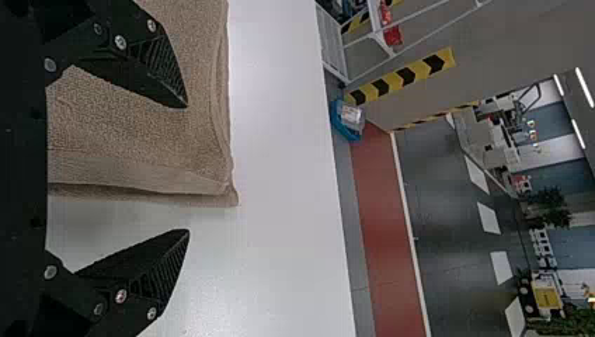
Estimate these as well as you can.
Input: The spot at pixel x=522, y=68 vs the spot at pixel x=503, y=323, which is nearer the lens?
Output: spot at pixel x=522, y=68
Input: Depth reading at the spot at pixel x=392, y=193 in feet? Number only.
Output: 8.8
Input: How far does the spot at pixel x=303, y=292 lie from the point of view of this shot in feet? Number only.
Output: 1.0
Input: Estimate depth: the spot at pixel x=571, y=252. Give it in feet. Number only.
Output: 37.1
